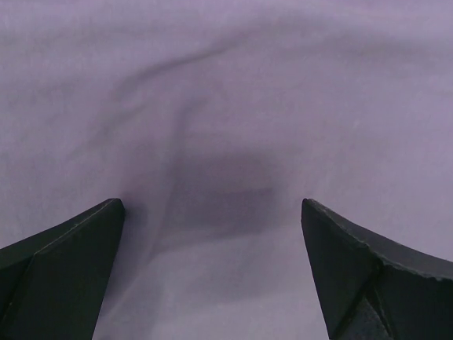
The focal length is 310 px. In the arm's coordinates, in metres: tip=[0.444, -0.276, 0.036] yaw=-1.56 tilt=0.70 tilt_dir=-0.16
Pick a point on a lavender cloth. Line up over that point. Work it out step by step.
Lavender cloth: pixel (213, 94)
Spot straight below the gripper: (207, 192)
Error right in the image ~ 0.004 m
Error up in the image ~ 0.053 m
Image right, in the arm's axes = (cos(yaw), sin(yaw)) = (cos(-1.56), sin(-1.56)) = (0.011, -1.000)
Image up, in the arm's axes = (-sin(yaw), cos(yaw)) = (1.000, 0.011)
Move = error right * image right + error up * image up = 0.004 * (0.011, -1.000) + 0.053 * (1.000, 0.011) = (0.053, -0.003) m
New position = tip + move = (0.444, -0.276) + (0.053, -0.003) = (0.497, -0.279) m
Distance to move = sqrt(0.053**2 + (-0.003)**2) = 0.053 m
Lined up already (within 0.02 m)? 0.053 >= 0.02, so no
